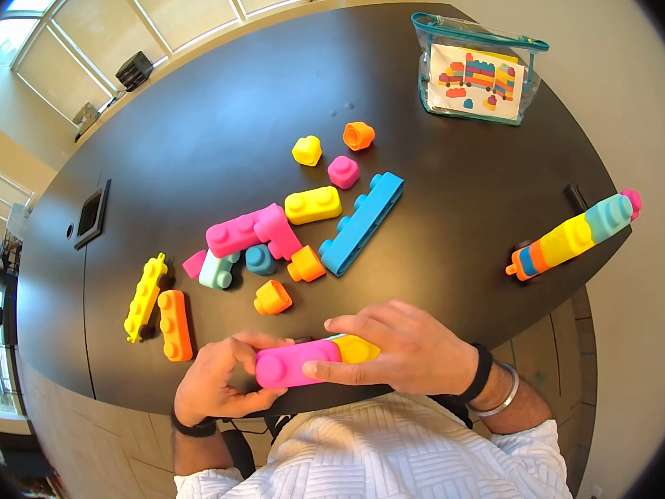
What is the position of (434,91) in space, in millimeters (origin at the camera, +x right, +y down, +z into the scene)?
(212, -319, 420)

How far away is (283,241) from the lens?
1.193 ft

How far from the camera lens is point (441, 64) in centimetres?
37.9

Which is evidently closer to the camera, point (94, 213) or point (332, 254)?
point (332, 254)

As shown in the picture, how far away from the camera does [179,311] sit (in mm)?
399

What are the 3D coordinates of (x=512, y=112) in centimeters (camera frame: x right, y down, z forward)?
(40.2, -29.6, 39.8)

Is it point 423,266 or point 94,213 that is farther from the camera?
point 94,213

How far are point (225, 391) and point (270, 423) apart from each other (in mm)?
373

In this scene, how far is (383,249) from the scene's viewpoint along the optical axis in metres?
0.40

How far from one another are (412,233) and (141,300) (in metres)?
0.53

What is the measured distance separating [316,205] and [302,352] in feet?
0.77

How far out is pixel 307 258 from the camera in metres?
0.37

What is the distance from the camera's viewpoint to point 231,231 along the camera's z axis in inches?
14.77

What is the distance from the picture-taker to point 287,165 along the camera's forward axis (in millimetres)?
484

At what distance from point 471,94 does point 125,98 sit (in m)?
2.72

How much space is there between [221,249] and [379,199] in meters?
0.25

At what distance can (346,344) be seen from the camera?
0.27 meters

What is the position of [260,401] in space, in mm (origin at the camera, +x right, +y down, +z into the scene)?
(-74, 162, 229)

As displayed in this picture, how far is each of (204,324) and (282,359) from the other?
24.7 cm

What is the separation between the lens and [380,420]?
0.31m
